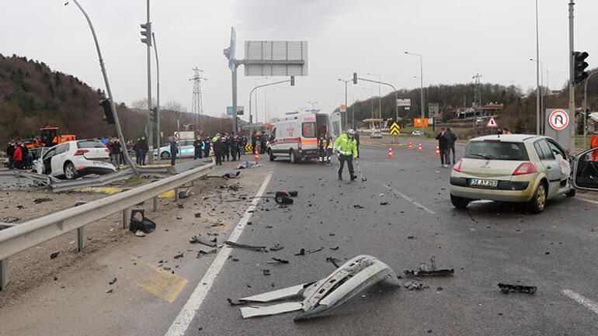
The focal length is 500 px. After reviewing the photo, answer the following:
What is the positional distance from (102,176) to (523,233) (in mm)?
12057

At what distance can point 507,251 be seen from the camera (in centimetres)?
653

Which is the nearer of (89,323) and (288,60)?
(89,323)

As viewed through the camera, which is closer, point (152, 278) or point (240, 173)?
point (152, 278)

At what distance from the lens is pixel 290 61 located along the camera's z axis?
36.2m

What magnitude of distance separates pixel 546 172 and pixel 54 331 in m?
8.68

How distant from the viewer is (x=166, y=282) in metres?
5.42

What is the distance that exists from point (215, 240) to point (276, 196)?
436 centimetres

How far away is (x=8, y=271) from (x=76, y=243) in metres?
1.57

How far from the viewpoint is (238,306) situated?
15.0 feet

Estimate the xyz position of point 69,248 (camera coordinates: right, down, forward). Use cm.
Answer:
(-322, 113, 705)

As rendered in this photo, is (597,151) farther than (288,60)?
No

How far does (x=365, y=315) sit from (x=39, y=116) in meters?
85.1

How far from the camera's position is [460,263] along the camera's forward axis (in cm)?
594

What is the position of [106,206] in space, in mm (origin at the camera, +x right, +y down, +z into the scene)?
(-2788, 552, 7293)

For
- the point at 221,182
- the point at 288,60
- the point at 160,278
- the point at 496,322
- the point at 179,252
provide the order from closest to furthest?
the point at 496,322 → the point at 160,278 → the point at 179,252 → the point at 221,182 → the point at 288,60

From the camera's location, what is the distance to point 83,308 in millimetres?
4621

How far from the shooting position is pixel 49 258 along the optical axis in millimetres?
6504

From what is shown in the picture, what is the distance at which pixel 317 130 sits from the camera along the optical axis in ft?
84.3

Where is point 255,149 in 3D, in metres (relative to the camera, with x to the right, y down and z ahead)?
(-2.63, -1.14, 30.67)

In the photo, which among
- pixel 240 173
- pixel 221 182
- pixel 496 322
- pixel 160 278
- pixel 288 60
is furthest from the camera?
pixel 288 60

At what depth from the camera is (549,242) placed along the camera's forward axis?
6.98 meters

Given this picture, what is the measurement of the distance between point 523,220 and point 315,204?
14.4ft
